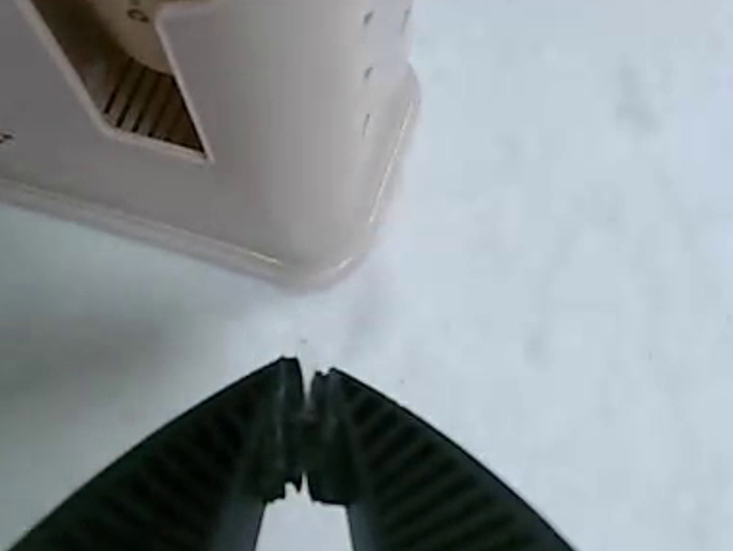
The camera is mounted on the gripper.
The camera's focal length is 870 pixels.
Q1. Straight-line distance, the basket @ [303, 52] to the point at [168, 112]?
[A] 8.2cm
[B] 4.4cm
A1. B

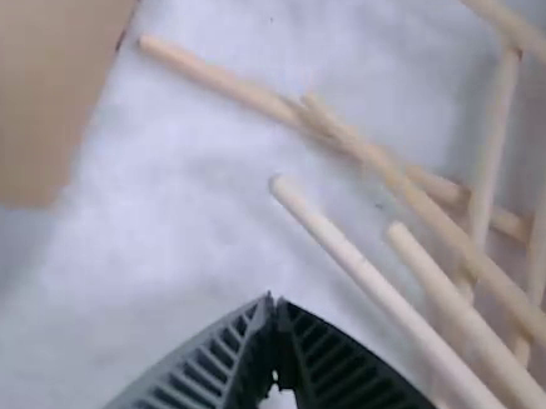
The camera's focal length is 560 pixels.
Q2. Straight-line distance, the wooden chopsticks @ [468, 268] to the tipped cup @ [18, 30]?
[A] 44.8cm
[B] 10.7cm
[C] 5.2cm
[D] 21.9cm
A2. B

